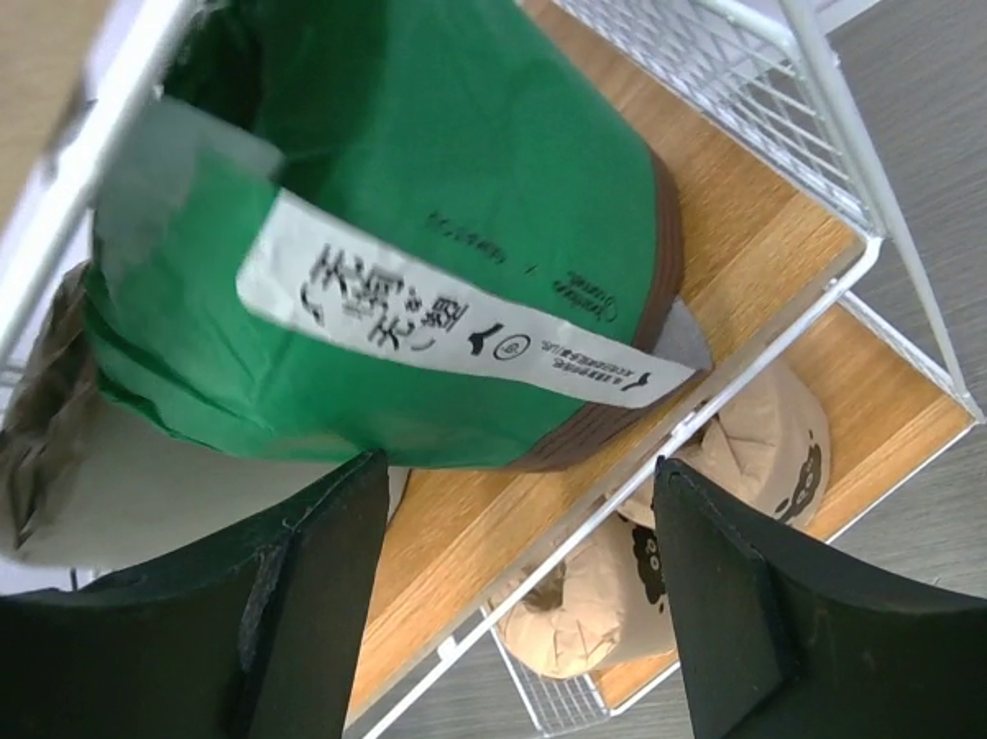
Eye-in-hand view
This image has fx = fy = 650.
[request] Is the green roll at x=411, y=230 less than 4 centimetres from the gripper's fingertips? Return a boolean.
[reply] false
